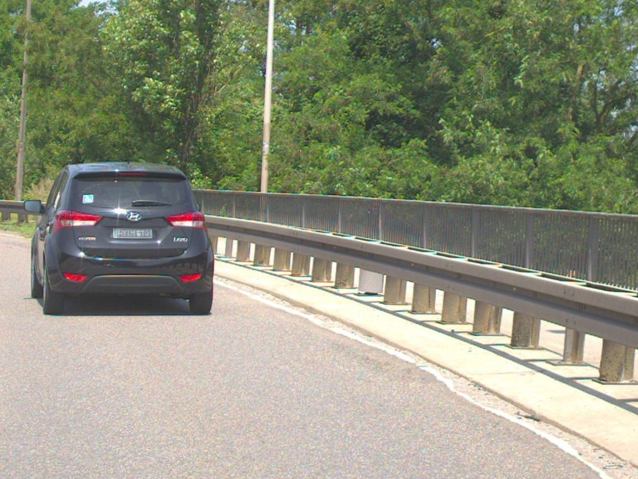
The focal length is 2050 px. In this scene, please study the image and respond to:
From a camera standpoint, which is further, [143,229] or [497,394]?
[143,229]

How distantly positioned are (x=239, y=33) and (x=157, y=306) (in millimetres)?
27351

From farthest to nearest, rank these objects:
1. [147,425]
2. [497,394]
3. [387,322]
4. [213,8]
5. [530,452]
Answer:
[213,8]
[387,322]
[497,394]
[147,425]
[530,452]

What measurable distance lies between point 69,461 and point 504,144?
31.5 meters

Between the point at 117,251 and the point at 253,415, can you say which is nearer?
the point at 253,415

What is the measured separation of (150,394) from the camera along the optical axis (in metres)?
13.9

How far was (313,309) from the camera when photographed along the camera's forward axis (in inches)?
872

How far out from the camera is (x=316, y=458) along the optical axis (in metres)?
10.9

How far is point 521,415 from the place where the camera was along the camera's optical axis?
42.0 feet

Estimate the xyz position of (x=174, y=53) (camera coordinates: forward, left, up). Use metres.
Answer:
(49.57, 3.52, 4.46)

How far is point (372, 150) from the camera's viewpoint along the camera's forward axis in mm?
42670

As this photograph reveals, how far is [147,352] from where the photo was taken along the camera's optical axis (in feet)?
55.7

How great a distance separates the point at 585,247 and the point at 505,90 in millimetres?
18017

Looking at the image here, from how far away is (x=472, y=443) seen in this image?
11.8m

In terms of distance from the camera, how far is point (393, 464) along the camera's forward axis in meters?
10.8

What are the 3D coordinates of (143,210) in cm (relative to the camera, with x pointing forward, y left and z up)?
(2068, 177, 30)

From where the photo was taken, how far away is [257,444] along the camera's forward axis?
37.3ft

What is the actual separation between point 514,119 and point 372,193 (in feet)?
28.8

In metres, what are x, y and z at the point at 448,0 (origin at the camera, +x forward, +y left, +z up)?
(46.17, -2.92, 5.33)

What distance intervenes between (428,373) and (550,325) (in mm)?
1671

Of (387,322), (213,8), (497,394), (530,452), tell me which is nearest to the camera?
(530,452)

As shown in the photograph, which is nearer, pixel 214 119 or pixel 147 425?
pixel 147 425

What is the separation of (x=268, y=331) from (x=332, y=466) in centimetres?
876
